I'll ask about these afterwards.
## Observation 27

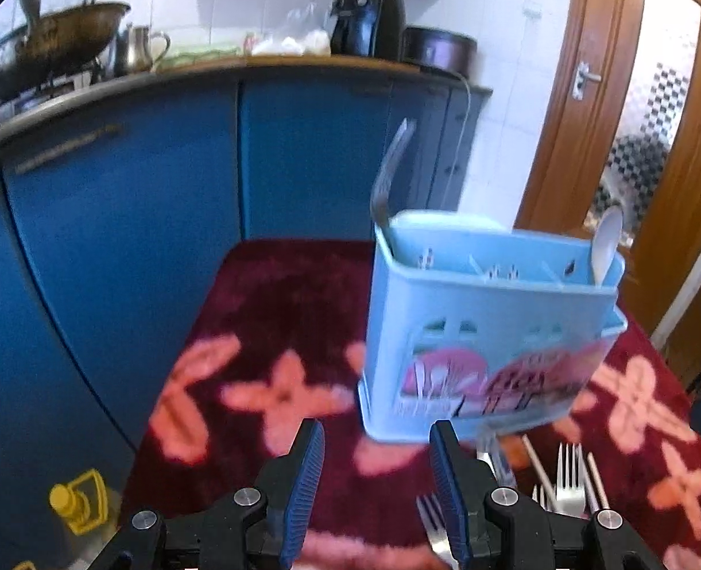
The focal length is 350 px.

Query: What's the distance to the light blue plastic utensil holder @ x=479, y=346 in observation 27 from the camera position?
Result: 18.5 centimeters.
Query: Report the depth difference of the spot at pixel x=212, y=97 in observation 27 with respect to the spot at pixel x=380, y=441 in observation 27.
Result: 22.9 centimeters.
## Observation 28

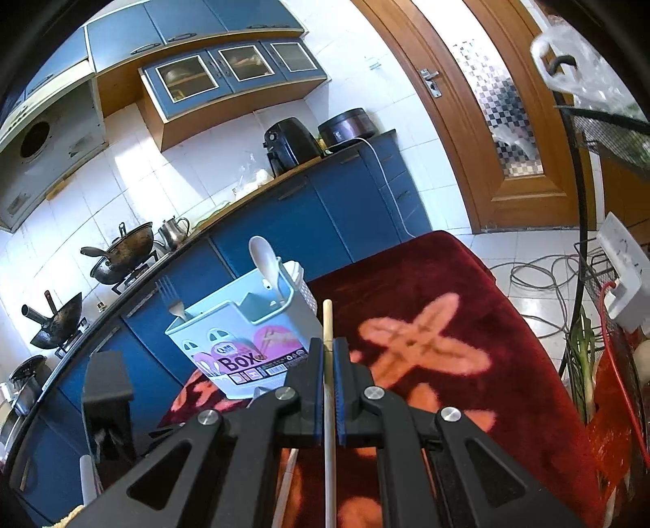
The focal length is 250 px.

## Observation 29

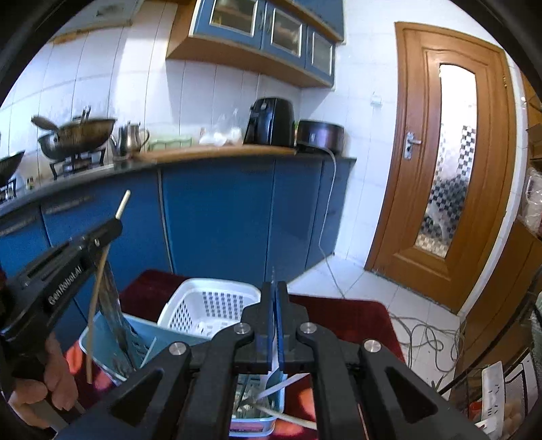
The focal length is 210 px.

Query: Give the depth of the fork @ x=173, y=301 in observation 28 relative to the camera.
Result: 32.0 centimeters.
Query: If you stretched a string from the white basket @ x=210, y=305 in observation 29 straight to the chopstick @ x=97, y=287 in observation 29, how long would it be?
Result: 20.2 centimeters.
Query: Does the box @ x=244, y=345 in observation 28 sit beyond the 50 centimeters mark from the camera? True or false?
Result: False.
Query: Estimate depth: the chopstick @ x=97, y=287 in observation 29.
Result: 13.6 centimeters.
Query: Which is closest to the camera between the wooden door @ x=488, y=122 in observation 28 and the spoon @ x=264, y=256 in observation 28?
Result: The spoon.
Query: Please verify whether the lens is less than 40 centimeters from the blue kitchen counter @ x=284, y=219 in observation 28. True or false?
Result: False.
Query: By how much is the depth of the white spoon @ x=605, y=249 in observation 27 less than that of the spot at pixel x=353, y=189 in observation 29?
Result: 117.2 centimeters.
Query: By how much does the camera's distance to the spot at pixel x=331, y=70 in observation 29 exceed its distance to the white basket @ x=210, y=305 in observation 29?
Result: 79.4 centimeters.
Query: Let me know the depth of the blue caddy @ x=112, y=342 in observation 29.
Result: 14.8 centimeters.
